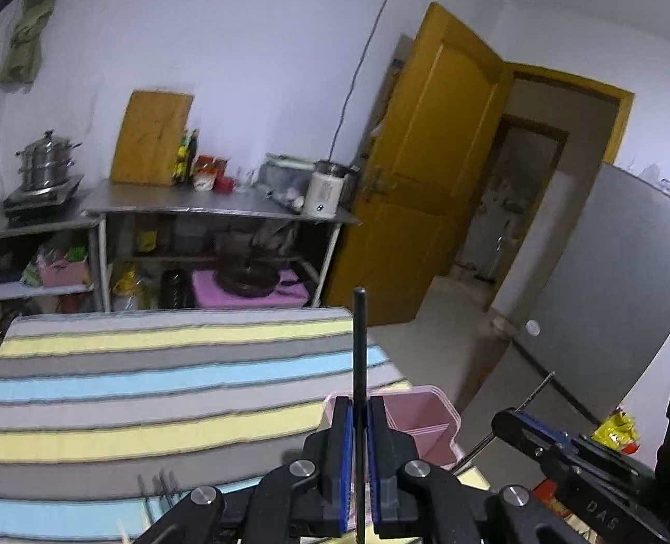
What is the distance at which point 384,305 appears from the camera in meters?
2.03

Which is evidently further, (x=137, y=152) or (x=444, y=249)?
(x=444, y=249)

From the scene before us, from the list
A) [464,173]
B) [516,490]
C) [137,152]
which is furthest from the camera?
[464,173]

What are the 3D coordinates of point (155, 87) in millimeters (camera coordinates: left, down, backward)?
(831, -886, -1117)

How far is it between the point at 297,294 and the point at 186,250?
1.968 ft

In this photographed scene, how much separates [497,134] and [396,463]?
3.68 metres

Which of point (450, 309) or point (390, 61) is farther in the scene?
point (450, 309)

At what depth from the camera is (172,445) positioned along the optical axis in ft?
1.05

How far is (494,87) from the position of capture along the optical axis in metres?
1.53

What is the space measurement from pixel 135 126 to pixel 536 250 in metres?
3.12

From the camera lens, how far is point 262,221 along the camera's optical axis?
5.222 ft

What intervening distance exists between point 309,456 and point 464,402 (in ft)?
5.95

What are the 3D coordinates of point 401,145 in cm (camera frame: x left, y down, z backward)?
(-31.7, -64.5, -148.7)

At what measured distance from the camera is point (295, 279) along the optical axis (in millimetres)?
1598

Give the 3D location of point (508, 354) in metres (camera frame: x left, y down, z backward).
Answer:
(-0.668, 0.300, -1.067)

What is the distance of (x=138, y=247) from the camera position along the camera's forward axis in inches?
51.17

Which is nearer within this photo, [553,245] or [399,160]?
[399,160]

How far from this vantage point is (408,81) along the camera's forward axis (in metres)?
1.31

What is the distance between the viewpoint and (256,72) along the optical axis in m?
1.32

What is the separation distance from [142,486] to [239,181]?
1380 millimetres

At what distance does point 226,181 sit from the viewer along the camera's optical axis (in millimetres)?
1406

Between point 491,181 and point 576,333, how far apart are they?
2970mm

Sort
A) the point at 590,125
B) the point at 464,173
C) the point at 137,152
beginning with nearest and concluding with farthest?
the point at 137,152
the point at 464,173
the point at 590,125
